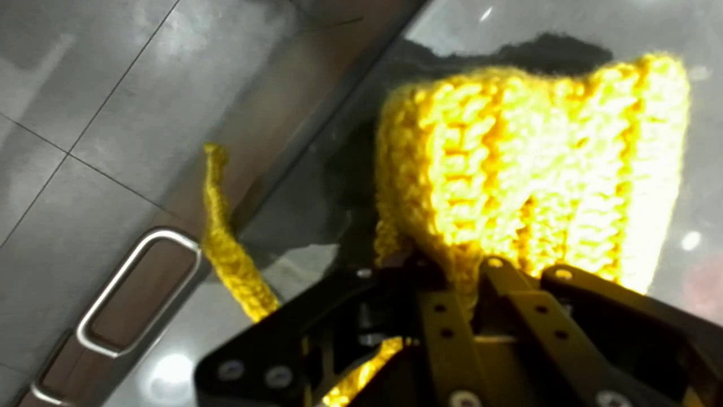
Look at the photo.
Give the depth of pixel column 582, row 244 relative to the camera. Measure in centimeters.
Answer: ~15.9 cm.
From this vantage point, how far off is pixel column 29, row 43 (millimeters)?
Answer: ~861 mm.
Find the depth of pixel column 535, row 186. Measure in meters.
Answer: ~0.144 m.
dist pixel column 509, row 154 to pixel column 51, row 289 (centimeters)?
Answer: ~126.0 cm.
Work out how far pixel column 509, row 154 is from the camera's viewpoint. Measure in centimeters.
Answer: ~12.2 cm.
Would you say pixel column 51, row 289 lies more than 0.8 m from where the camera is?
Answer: Yes.
